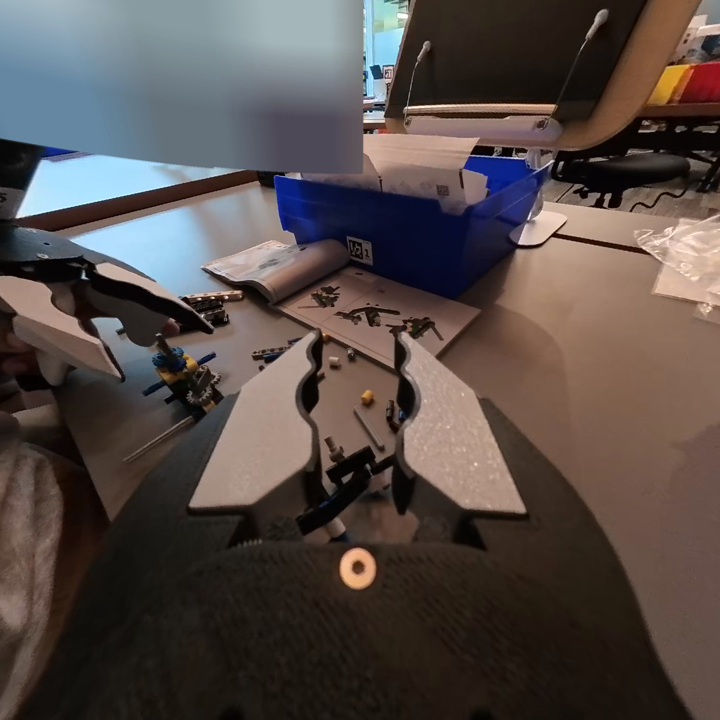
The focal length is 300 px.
What depth does the camera see the blue bin at (x=408, y=229) at in inches? Reply in plain English.
Answer: The depth of the blue bin at (x=408, y=229) is 12.1 inches.
need distance the blue bin at (x=408, y=229) to the spot at (x=338, y=500)
Report lengths in inches. Reply in plain English.
Answer: In the real scene, the blue bin at (x=408, y=229) and the spot at (x=338, y=500) are separated by 10.4 inches, point to point.
whether the spot at (x=248, y=203) is farther from the viewer than the black sub-assembly at (x=348, y=474)
Answer: yes
does the camera sit more than 20 inches from the spot at (x=621, y=53)
Answer: no
The spot at (x=288, y=422) is how far from the camera in inches? Reply in plain English.
Answer: Looking through the camera, the spot at (x=288, y=422) is about 3.3 inches away.
How far does the camera sit from the spot at (x=338, y=500) in inches? Reply in plain English.
Answer: The spot at (x=338, y=500) lies at roughly 5.9 inches from the camera.
What's the range from the camera to the spot at (x=404, y=87) in inches? Reply in plain English.
Answer: The camera sees the spot at (x=404, y=87) at a depth of 17.4 inches.
